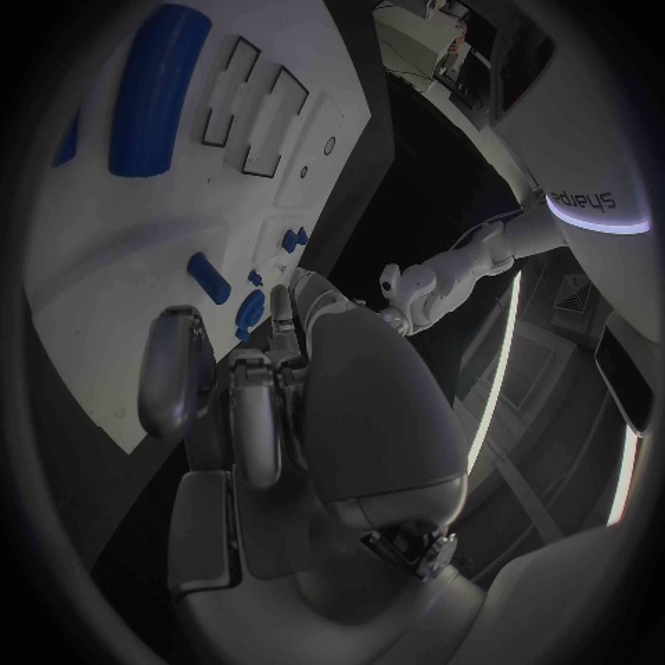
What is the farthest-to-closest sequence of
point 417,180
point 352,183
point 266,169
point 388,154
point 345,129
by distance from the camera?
point 417,180 → point 388,154 → point 352,183 → point 345,129 → point 266,169

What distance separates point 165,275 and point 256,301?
0.592 ft

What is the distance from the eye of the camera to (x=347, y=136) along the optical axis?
218 mm

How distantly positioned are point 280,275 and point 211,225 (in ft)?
0.691

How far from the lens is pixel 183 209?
100mm

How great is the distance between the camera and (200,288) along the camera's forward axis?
0.148 metres

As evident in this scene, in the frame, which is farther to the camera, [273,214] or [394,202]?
[394,202]

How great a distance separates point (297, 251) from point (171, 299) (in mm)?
255

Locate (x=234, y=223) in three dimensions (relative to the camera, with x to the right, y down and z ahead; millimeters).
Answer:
(-90, -84, 159)

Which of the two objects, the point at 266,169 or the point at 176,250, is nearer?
the point at 176,250

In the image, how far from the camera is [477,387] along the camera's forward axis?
6.897 feet

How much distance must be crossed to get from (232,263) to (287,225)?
3.68 inches

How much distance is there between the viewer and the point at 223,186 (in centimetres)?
12.1

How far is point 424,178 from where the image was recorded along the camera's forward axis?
1.018 m

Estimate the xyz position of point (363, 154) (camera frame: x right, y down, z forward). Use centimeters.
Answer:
(7.8, -30.0, 32.5)

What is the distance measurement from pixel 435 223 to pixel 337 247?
0.888 meters

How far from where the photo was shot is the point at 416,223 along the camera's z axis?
41.94 inches

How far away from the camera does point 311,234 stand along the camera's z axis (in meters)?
0.365

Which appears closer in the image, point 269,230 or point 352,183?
point 269,230

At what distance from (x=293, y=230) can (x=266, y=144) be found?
5.71 inches

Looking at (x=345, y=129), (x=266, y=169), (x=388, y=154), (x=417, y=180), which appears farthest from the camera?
(x=417, y=180)

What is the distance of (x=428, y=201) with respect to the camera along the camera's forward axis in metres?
1.055

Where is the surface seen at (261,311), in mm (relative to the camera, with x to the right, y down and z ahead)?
(-111, -27, 304)
